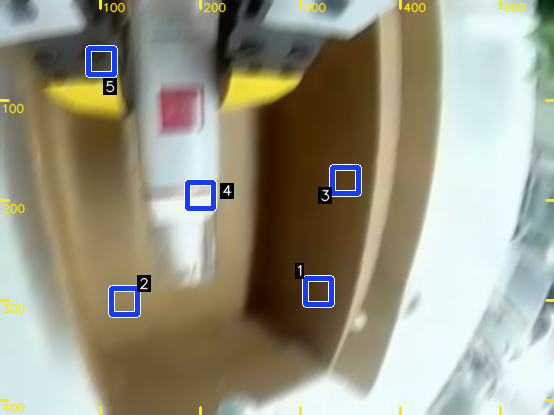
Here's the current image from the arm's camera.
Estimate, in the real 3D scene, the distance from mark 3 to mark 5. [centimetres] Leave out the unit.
14.6
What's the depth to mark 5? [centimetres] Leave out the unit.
7.1
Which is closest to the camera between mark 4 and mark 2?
mark 4
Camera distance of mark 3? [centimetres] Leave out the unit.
18.9
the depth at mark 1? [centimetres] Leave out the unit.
21.7
